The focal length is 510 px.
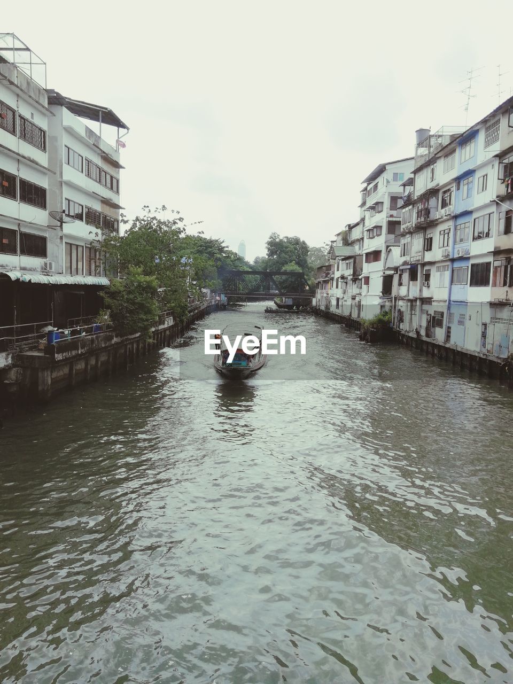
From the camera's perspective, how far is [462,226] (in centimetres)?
3841

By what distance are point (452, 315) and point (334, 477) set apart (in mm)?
27921

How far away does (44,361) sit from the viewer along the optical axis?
22156 mm

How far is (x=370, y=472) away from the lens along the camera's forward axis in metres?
15.9

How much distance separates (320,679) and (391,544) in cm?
429

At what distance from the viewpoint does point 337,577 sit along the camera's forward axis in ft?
33.3

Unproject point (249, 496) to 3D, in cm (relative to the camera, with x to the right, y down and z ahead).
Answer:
(-18, 424, 1388)

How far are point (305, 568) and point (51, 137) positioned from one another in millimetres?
34027

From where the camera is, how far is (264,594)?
9586 millimetres

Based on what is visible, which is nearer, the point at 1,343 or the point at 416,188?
the point at 1,343

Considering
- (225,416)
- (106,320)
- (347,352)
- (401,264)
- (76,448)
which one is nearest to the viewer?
(76,448)

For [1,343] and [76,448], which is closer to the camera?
[76,448]

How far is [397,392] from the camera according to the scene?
28.1 metres

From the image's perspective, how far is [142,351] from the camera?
127ft

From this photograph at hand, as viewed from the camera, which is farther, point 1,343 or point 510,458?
point 1,343

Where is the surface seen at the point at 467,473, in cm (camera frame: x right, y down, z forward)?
(664, 413, 1594)

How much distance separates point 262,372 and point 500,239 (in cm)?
1720

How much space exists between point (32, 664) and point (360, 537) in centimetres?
708

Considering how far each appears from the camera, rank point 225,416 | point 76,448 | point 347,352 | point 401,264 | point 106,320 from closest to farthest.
1. point 76,448
2. point 225,416
3. point 106,320
4. point 347,352
5. point 401,264

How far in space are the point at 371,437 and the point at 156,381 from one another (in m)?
14.3

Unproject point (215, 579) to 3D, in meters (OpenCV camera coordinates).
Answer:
(-0.82, 4.71, 10.03)

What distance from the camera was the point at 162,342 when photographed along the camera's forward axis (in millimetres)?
44688

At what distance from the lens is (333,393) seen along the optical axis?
2780 centimetres
